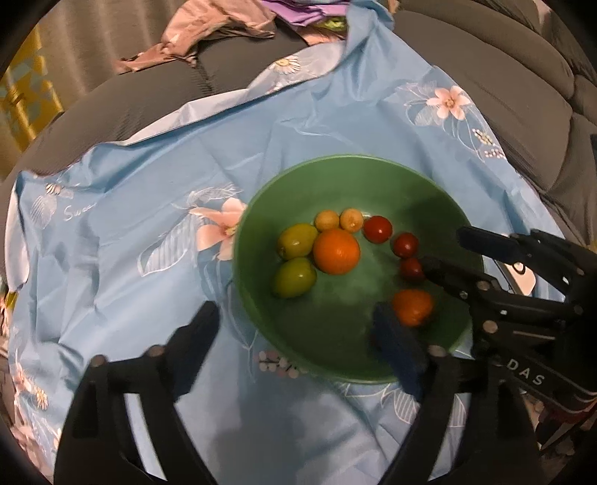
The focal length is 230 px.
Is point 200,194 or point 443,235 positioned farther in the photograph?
point 200,194

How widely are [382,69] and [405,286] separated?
21.97 inches

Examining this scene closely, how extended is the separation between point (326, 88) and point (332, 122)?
109 mm

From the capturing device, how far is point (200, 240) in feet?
0.738

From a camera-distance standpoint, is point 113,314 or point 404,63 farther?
point 404,63

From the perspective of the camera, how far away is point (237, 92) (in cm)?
37.6

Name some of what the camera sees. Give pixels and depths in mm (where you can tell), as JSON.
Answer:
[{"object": "grey sofa", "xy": [504, 75]}, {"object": "green bowl", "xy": [261, 209], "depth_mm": 197}, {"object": "blue cloth", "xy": [149, 187], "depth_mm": 323}]

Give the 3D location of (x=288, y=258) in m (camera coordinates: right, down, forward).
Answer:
(-0.011, 0.015, 0.225)

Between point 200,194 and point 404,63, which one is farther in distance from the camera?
point 404,63

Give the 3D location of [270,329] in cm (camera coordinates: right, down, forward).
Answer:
(-2.0, 5.7, 14.6)

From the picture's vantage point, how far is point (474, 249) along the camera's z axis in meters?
0.134

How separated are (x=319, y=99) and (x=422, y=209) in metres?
0.341

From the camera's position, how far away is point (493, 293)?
7.8cm

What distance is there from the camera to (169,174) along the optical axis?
0.334 metres

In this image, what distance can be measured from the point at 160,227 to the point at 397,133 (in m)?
0.446

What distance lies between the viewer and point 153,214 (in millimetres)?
286

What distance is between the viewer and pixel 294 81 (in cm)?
41.2

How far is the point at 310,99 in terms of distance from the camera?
1.257 ft
